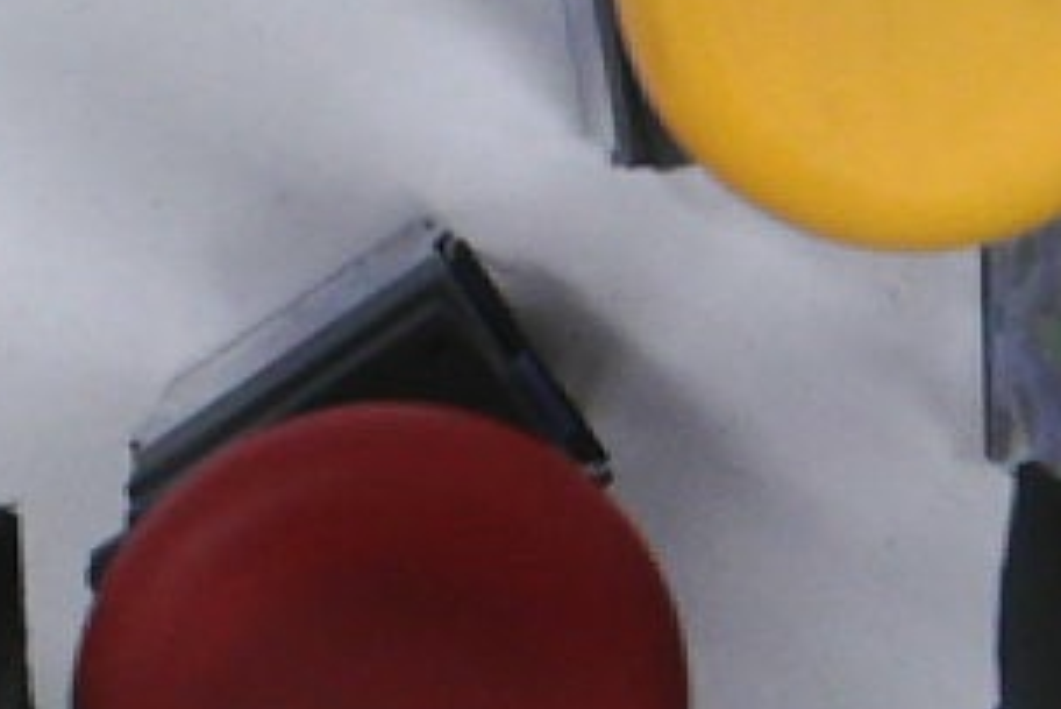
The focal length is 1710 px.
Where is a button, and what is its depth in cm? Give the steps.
Pixel: (382, 675)
Edges: (75, 707), (685, 707)
Apparent size = 685 - 75 = 610 px
Physical size: about 3.8 cm
Depth = focal length * physical size / apparent size = 1710 * 3.8 / 610 = 10.7 cm
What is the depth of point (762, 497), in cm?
18.6
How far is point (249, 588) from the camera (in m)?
0.103
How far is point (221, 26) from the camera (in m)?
0.173
